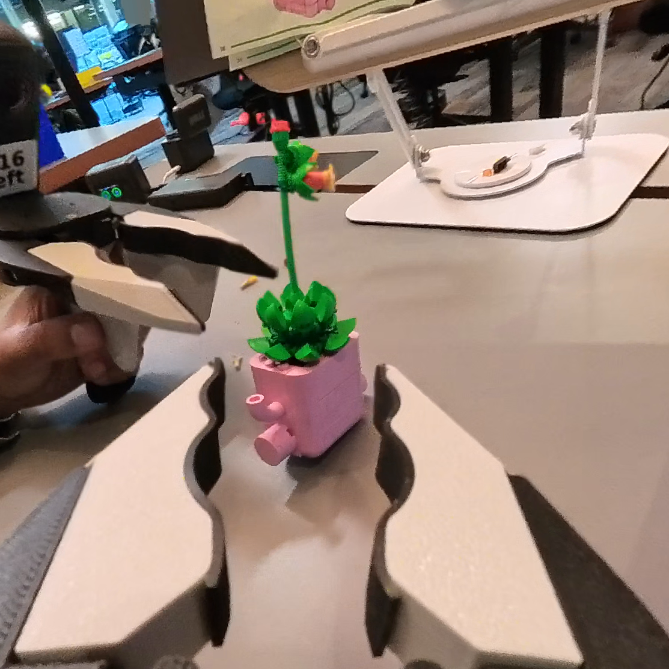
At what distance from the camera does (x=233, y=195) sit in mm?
636

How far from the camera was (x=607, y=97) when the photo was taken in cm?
268.8

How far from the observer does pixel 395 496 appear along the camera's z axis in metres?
0.10

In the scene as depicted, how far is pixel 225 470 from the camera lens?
244 millimetres

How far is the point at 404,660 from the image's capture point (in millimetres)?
70

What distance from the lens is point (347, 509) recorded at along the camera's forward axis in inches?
8.11

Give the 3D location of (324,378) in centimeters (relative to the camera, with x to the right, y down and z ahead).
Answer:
(-0.5, 2.2, 21.2)

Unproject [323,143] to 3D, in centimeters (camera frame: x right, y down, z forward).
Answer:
(-2.2, -25.6, 73.6)

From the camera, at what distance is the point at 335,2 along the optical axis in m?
0.35

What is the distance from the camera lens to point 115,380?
1.001 ft

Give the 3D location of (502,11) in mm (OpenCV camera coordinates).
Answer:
(91, -174, 312)

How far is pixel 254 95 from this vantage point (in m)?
3.17
